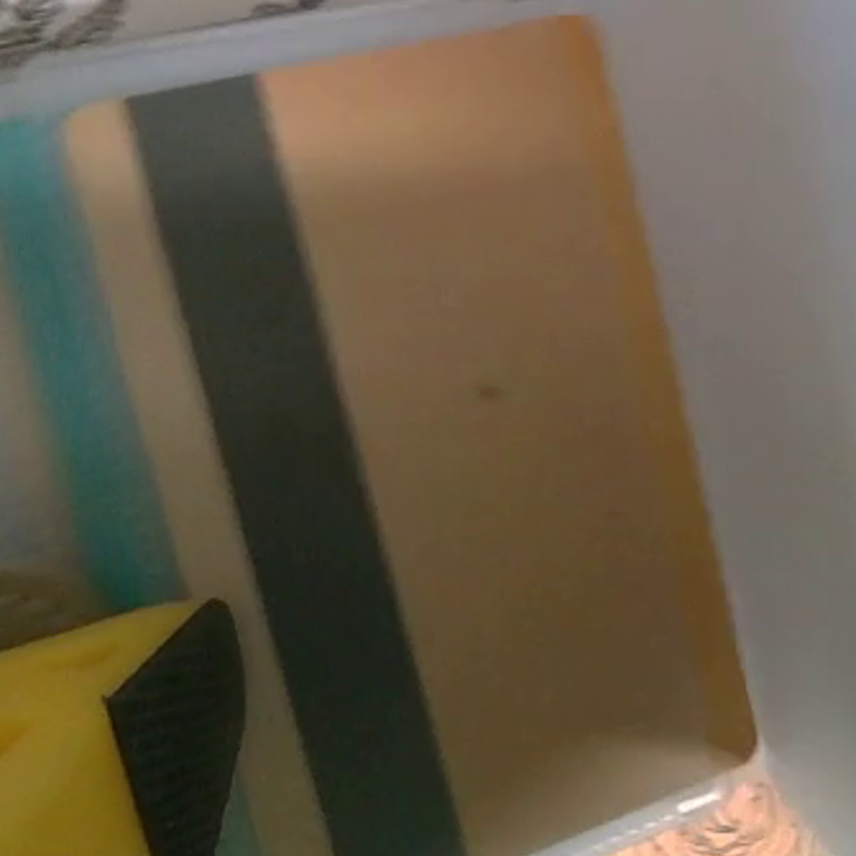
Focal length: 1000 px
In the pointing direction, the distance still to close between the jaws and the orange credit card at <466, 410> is 2.2 centimeters.
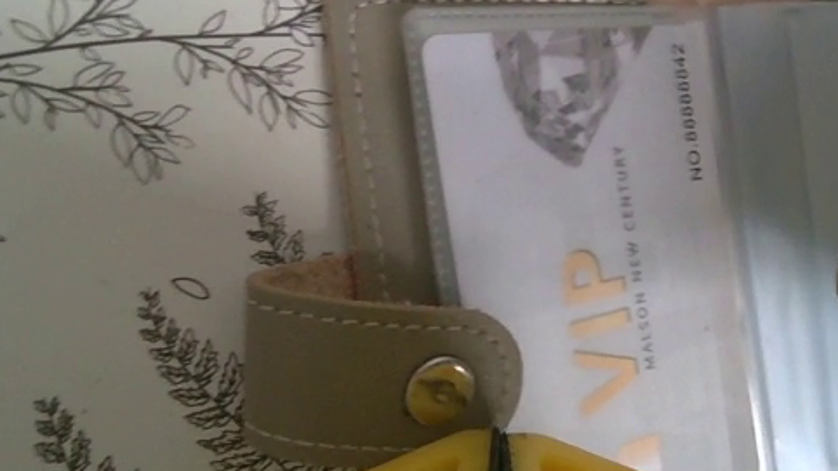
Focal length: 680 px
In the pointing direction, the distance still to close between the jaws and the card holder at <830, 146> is 6.3 centimeters.
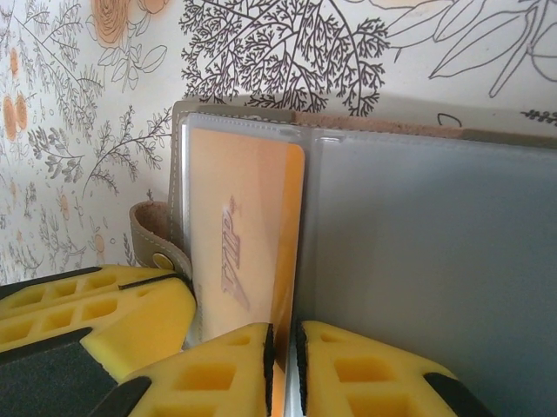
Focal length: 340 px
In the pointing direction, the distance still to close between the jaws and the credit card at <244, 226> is 2.2 centimeters.
